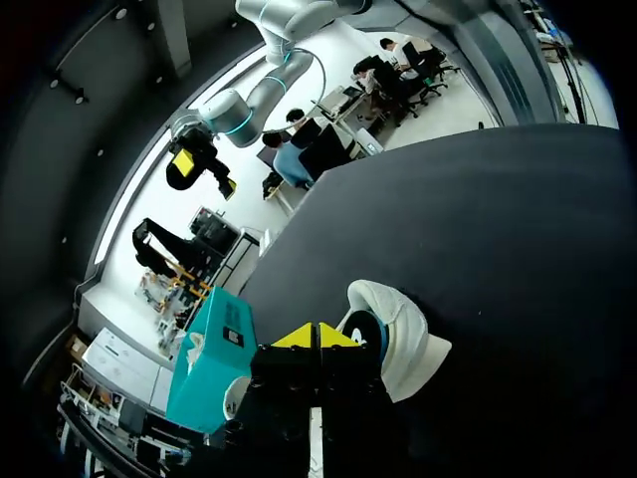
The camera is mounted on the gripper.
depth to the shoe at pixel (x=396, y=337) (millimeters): 139
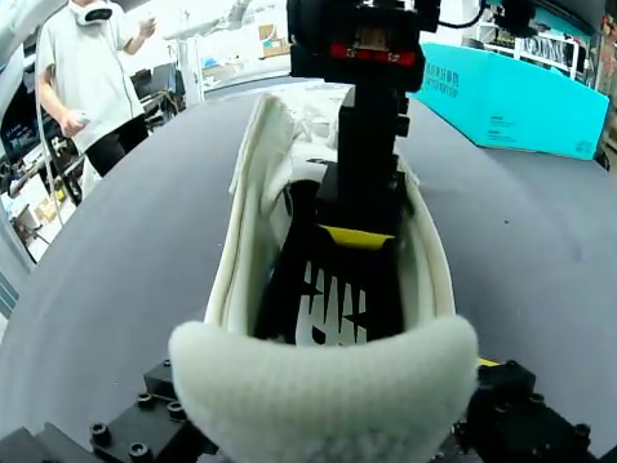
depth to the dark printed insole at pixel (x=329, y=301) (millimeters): 115
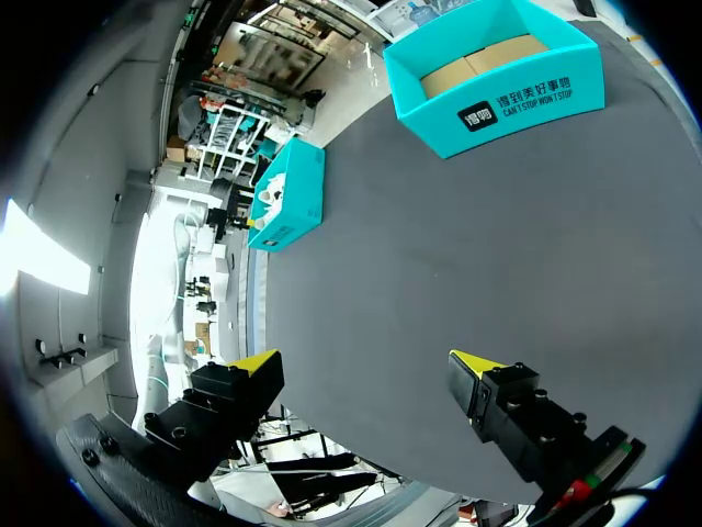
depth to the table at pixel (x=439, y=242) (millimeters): 389
